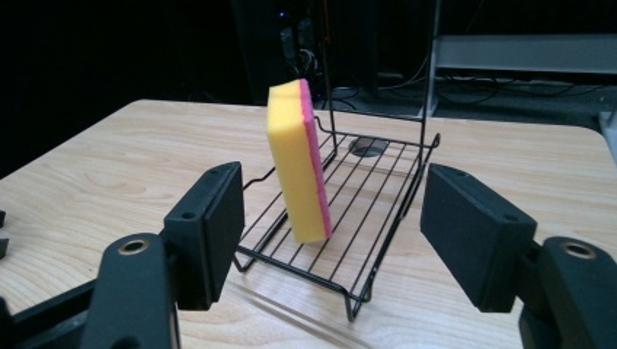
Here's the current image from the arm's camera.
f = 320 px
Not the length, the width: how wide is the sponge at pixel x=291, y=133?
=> Approximately 0.028 m
